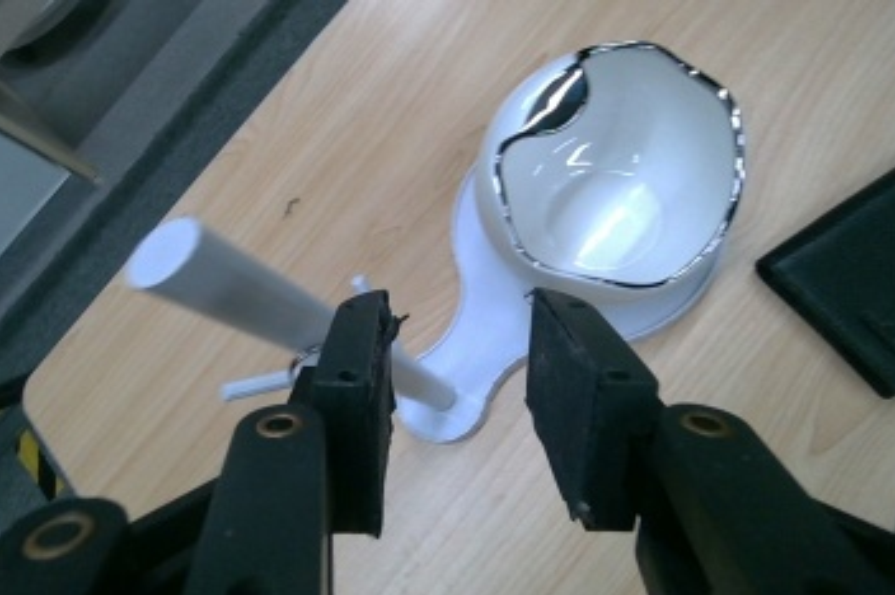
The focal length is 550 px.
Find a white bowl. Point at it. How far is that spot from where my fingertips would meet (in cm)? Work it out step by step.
Where the fingertips would meet: pixel (451, 342), depth ≈ 11.4 cm
White bowl: pixel (611, 164), depth ≈ 34.5 cm
Ahead = object depth - fingertip depth = 34.5 - 11.4 = 23.1 cm
Right of the fingertips ≈ 12.0 cm
Down from the fingertips ≈ -9.6 cm
Straight-line distance = √(ahead² + right² + down²) = √(23.1² + 12.0² + (-9.6)²) = 27.7 cm
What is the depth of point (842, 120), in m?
0.331
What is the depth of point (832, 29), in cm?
34.9
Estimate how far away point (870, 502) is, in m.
0.276
